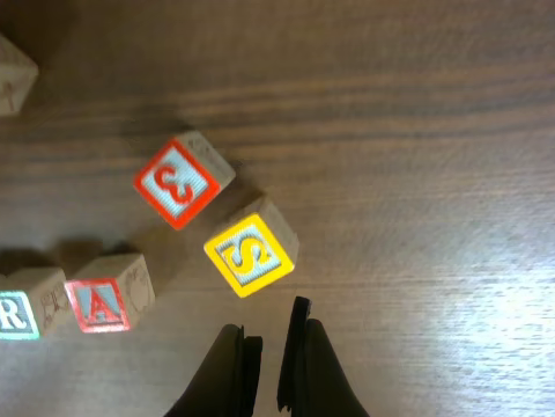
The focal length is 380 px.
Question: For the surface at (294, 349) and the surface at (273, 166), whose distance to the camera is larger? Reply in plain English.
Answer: When the surface at (294, 349) and the surface at (273, 166) are compared by camera distance, the farther is the surface at (273, 166).

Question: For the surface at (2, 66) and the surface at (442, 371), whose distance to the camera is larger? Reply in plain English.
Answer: When the surface at (2, 66) and the surface at (442, 371) are compared by camera distance, the farther is the surface at (442, 371).

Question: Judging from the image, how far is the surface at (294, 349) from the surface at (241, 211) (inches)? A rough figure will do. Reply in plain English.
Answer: Measured point to point, the surface at (294, 349) and the surface at (241, 211) are 4 inches apart.

